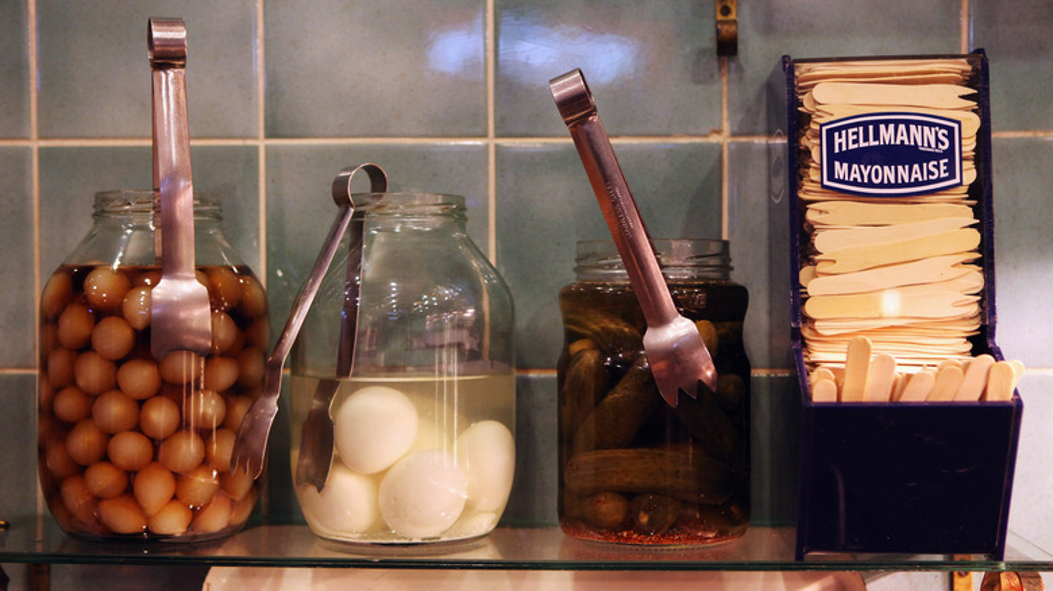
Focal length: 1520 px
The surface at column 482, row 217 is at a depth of 107.4 cm.
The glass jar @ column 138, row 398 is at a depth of 94.1 cm.
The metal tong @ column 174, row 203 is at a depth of 90.5 cm.
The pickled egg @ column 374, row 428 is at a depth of 92.2 cm.
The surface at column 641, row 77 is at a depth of 107.1 cm.
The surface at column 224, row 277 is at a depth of 97.7 cm.
